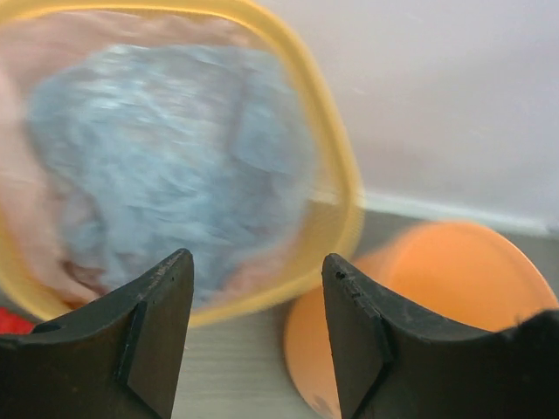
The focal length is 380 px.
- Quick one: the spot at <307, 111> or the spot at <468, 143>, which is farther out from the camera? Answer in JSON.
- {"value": "spot at <468, 143>"}
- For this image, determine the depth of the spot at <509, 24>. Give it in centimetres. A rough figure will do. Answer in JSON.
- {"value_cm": 34}
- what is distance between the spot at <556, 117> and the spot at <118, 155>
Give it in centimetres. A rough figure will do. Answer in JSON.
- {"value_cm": 51}
